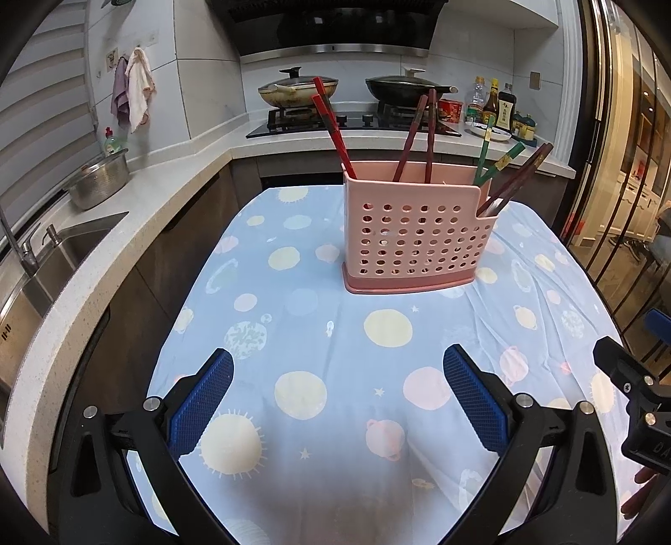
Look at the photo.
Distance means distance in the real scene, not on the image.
The distance separating the point at (x=327, y=201) and the point at (x=165, y=147) is roughly 67.7 cm.
The camera's distance to the point at (x=325, y=175) comes out to 77.8 cm.
The point at (x=327, y=201) lies at roughly 47.4 cm from the camera.
In camera coordinates, the point at (x=243, y=146) has a depth of 69.3 cm.
In this image, the depth of the point at (x=276, y=444) is roughly 18.5 cm.
